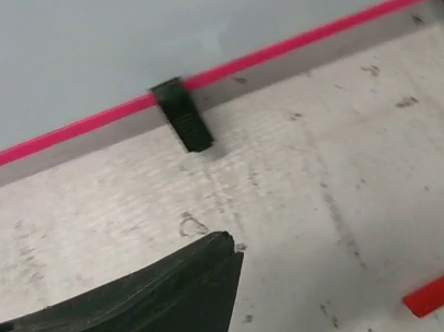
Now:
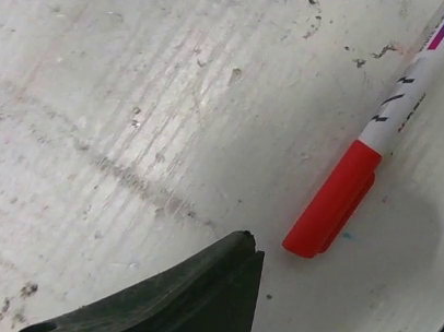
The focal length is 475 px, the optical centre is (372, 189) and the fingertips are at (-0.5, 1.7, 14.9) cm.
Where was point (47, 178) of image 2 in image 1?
[294, 191]
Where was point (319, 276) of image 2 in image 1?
out of view
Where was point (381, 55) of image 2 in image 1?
out of view
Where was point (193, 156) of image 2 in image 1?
[375, 221]
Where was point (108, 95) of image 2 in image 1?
[353, 165]
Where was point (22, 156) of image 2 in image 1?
[290, 172]
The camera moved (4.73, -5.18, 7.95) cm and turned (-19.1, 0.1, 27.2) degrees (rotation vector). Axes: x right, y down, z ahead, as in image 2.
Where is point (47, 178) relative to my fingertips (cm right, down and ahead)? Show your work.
Match in image 1: (294, 191)
Lens distortion: small
Corrected for the turn = (294, 191) rotated by (19.1, -0.1, -27.2) degrees = (262, 72)
Parallax in x = 262 - 47 = 215 px
Pixels from centre = 262 - 372 = -110 px
Depth = (focal length × move right - pixels from centre × move ahead) / parallax = (475 × 4.73 - (-110) × 7.95) / 215 = (2246.75 - (-874.5)) / 215 = 3121.25 / 215 = 14.5 cm
Right of the camera ≈ -10.1 cm
Down from the camera ≈ -0.3 cm
Offset = (right, down, depth) - fingertips = (-10.1, -0.3, 14.5) - (-0.5, 1.7, 14.9) = (-9.6, -2.0, -0.4) cm
Between the fingers? no
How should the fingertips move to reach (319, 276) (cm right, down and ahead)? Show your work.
Match in image 1: out of view, so can't triangulate
Depth by eye ≈ 16.6 cm
Right of the camera = (x - centre x) × depth / focal length = (319 - 372) × 16.6 / 475 = -1.9 cm
Down from the camera = (y - centre y) × depth / focal length = (276 - 189) × 16.6 / 475 = 3.0 cm
Offset = (right, down, depth) - fingertips = (-1.9, 3.0, 16.6) - (-0.5, 1.7, 14.9) = (-1.4, 1.3, 1.7) cm
Between the fingers? no
